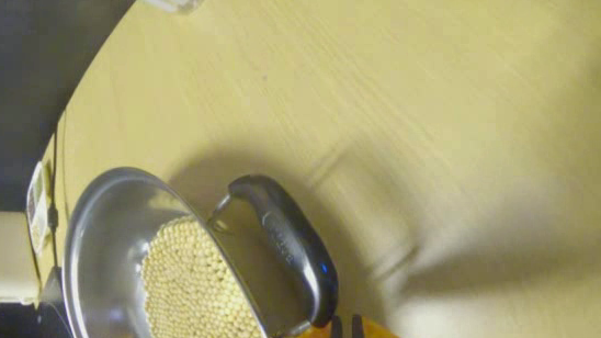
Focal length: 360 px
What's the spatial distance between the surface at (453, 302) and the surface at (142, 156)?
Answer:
320mm
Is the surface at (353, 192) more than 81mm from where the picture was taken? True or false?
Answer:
true
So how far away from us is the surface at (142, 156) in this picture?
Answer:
341mm
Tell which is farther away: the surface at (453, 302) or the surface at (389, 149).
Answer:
the surface at (389, 149)
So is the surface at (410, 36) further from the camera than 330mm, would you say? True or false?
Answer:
false
